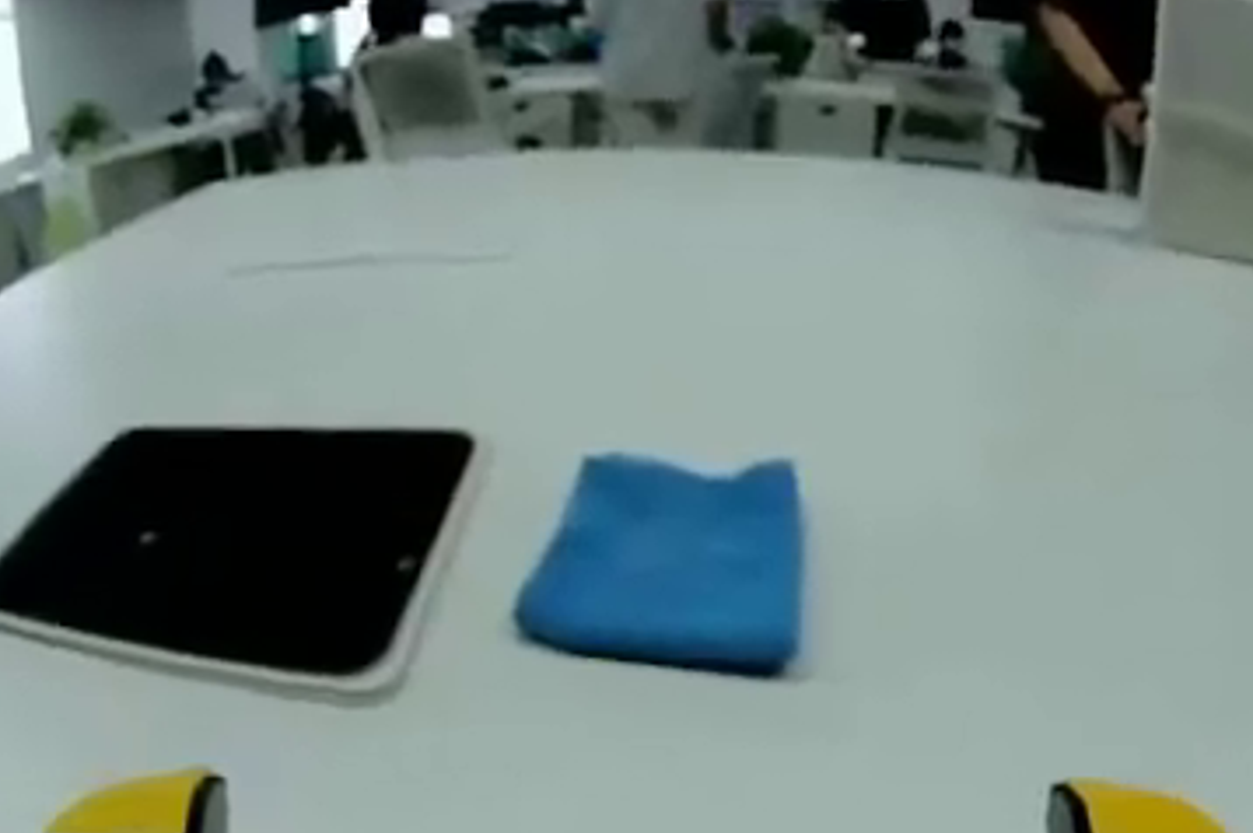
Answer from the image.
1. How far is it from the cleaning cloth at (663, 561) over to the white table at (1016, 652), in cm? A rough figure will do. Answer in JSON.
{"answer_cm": 14}
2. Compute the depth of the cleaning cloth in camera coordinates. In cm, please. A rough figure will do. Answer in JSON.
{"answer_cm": 27}
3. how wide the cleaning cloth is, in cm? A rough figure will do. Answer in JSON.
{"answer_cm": 9}
